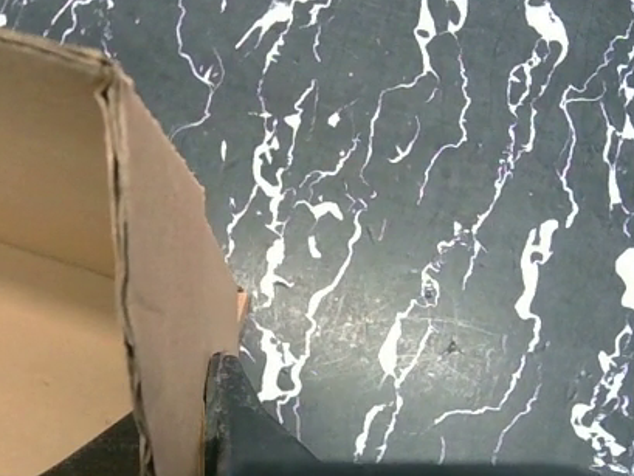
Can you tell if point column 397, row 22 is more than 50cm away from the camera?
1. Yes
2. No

2

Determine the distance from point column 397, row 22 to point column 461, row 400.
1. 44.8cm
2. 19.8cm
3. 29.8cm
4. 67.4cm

2

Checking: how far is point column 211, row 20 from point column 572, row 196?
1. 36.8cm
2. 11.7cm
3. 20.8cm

3

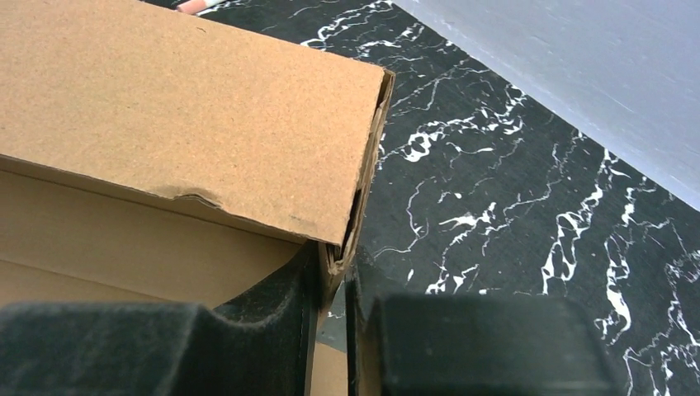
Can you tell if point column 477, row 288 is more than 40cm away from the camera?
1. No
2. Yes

1

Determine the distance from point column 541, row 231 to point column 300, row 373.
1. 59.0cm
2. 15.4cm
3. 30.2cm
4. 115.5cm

3

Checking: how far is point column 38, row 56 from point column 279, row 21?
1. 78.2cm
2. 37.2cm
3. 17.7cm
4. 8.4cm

2

